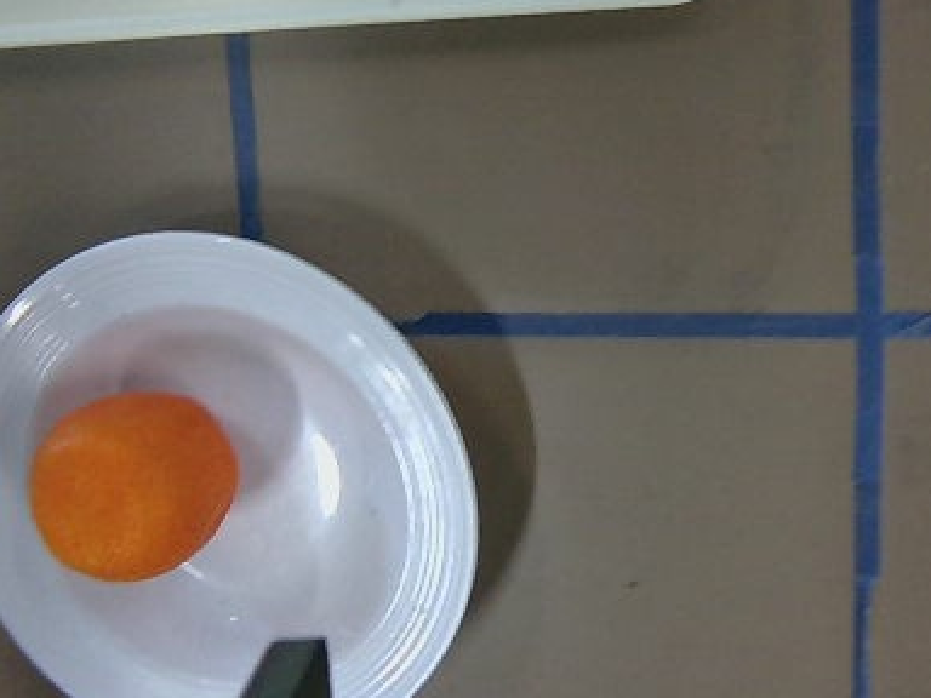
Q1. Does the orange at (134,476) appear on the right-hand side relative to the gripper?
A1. No.

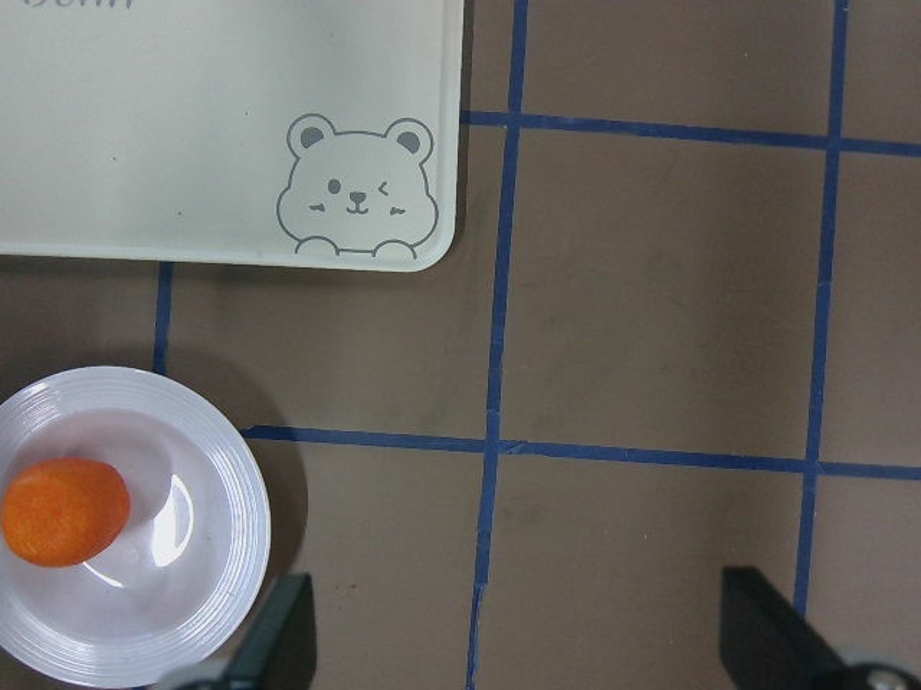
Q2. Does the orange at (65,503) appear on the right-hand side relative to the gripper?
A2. No.

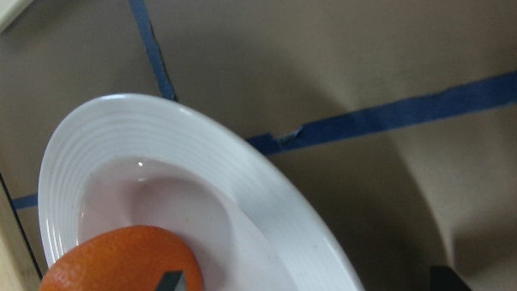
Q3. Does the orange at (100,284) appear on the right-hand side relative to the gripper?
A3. No.

